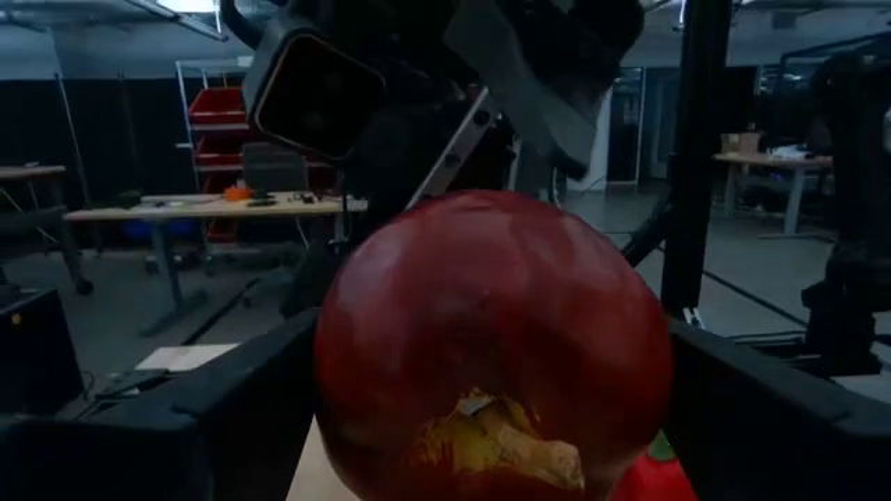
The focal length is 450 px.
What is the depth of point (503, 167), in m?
0.204
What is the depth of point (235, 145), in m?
3.414
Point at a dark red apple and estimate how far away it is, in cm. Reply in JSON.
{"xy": [493, 343], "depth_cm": 7.1}
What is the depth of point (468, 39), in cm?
14.6
